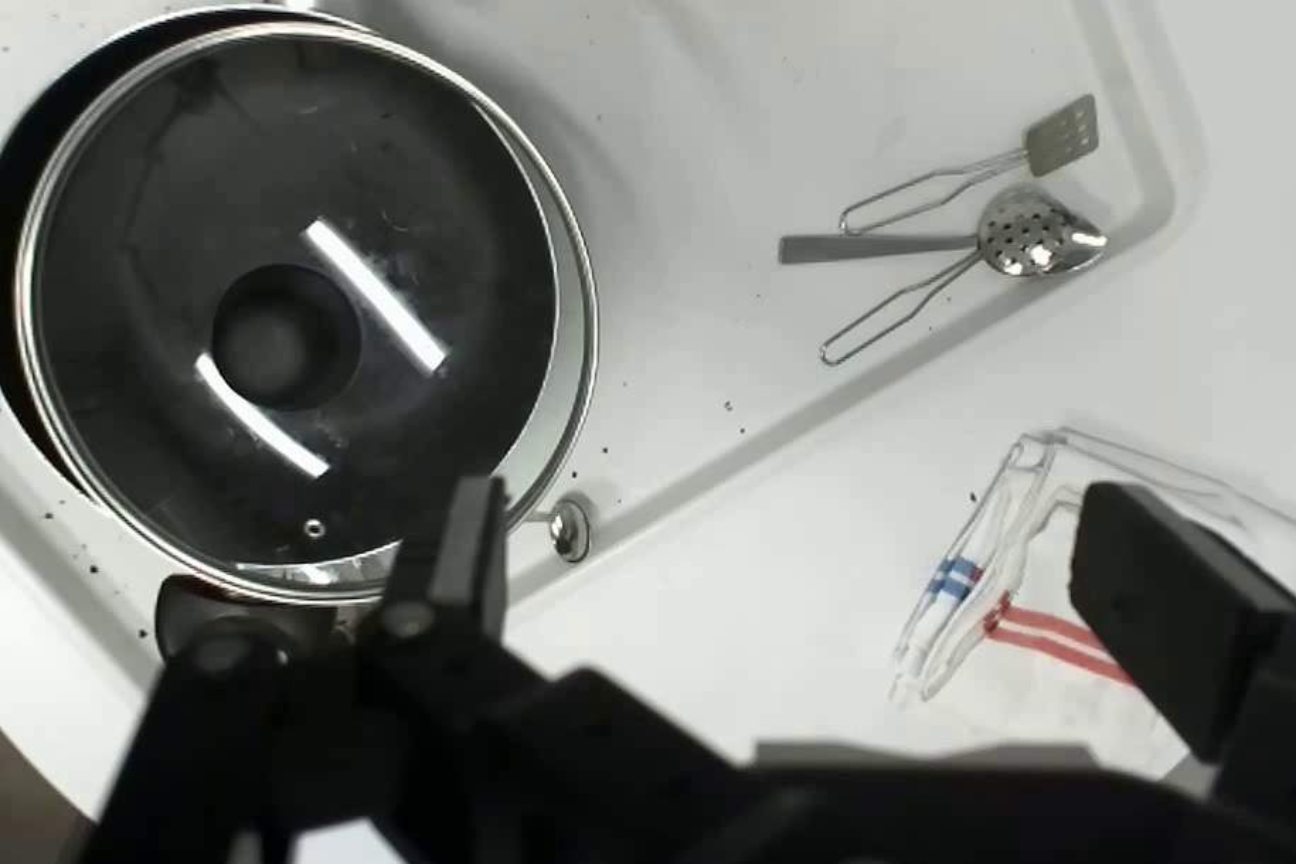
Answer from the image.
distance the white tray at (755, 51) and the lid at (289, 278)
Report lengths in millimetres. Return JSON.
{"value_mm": 274}
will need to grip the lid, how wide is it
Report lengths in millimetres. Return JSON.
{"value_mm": 234}
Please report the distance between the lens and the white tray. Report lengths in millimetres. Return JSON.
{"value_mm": 528}
